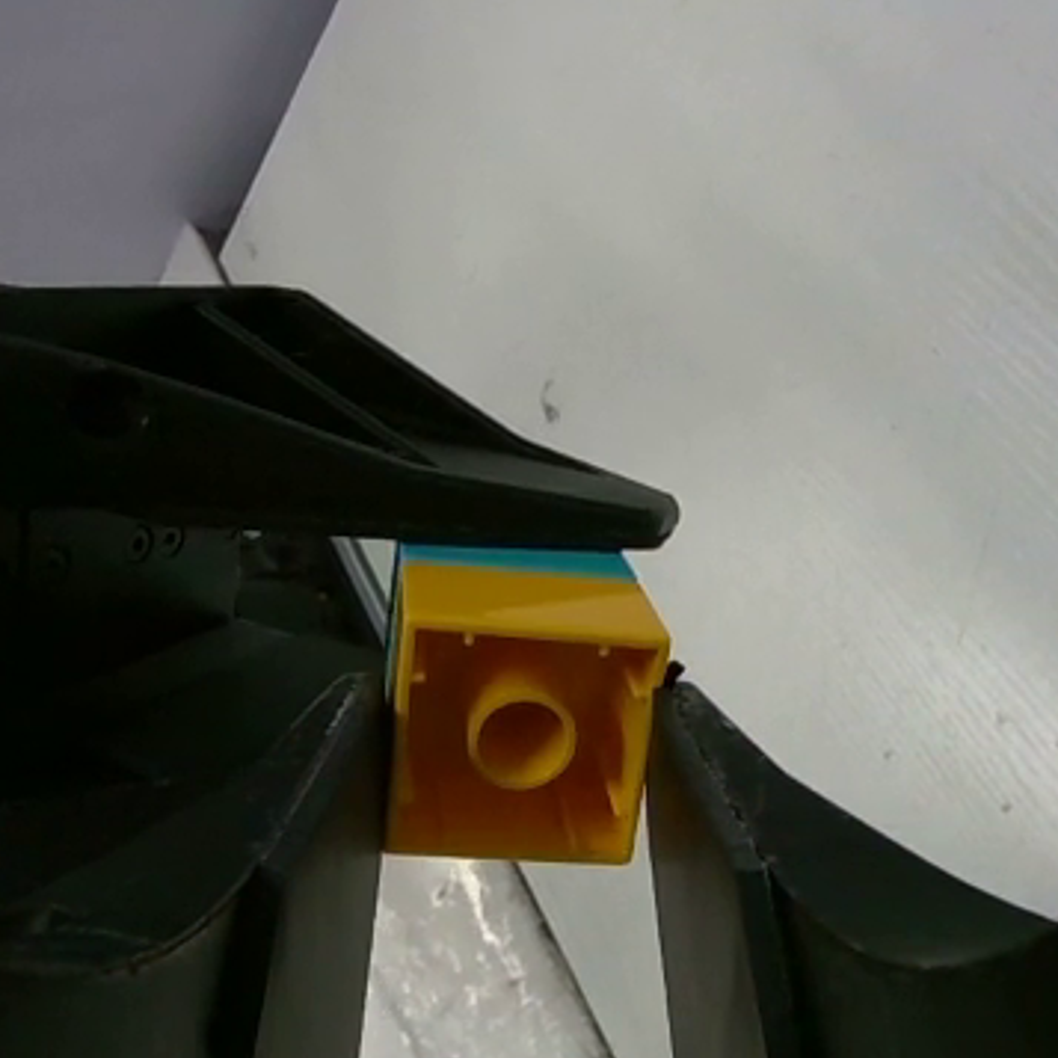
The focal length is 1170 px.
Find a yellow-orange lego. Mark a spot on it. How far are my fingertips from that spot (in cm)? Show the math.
Where the fingertips would meet: at (517, 701), depth ~ 14.9 cm
Yellow-orange lego: at (523, 653), depth ~ 13.8 cm
Ahead = object depth - fingertip depth = 13.8 - 14.9 = -1.1 cm
Right of the fingertips ~ 0.1 cm
Down from the fingertips ~ -0.7 cm
Distance = sqrt(ahead**2 + right**2 + down**2) = sqrt((-1.1)**2 + 0.1**2 + (-0.7)**2) = 1.3 cm
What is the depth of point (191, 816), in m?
0.097
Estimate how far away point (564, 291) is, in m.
0.475
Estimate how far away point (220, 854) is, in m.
0.088
